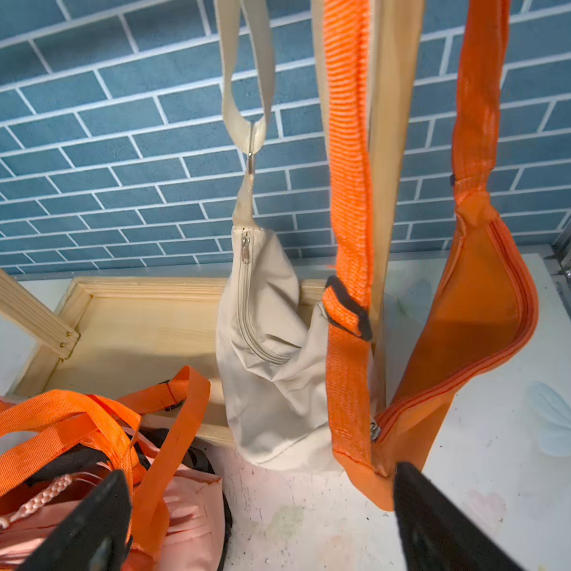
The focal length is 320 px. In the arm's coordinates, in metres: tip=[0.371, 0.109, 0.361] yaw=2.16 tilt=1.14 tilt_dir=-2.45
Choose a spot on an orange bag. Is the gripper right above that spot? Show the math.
Orange bag: pixel (484, 317)
Spot straight below the gripper: (323, 542)
Gap right in the picture ≈ 0.177 m
Gap up in the picture ≈ 0.153 m
Picture right, in the arm's axes = (cos(yaw), sin(yaw)) = (cos(2.16), sin(2.16)) = (-0.556, 0.831)
Picture up, in the arm's axes = (-sin(yaw), cos(yaw)) = (-0.831, -0.556)
Move = gap right × picture right + gap up × picture up = 0.177 × (-0.556, 0.831) + 0.153 × (-0.831, -0.556) = (-0.226, 0.062) m
Goal = tip + move = (0.371, 0.109) + (-0.226, 0.062) = (0.145, 0.171) m
Length of the move = √((-0.226)² + 0.062²) = 0.234 m
Lined up (within 0.02 m)? 0.234 ≥ 0.02, so no
